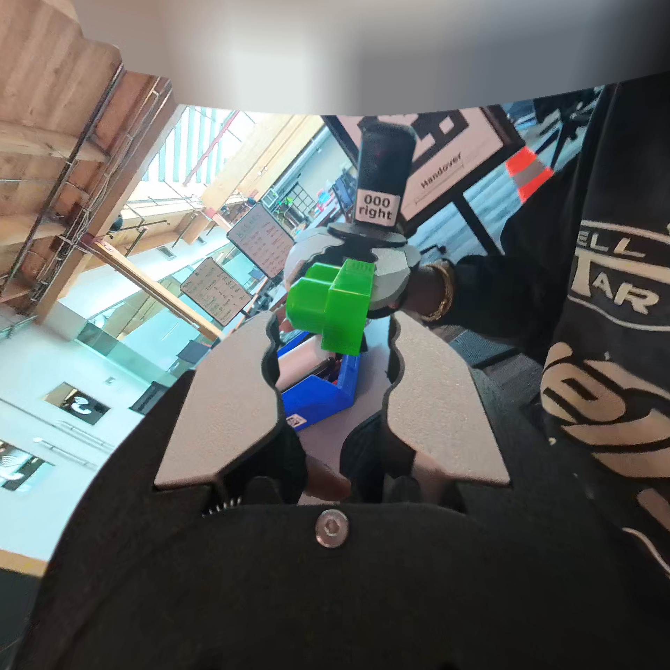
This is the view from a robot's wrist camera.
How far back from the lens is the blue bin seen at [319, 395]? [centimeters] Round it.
49 cm
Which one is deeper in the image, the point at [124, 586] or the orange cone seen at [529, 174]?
the orange cone seen at [529, 174]
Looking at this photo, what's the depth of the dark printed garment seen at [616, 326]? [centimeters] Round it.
20 cm
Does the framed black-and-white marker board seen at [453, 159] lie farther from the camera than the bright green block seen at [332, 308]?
yes
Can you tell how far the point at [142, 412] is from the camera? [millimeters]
2850 mm
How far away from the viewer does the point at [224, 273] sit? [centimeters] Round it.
158 cm
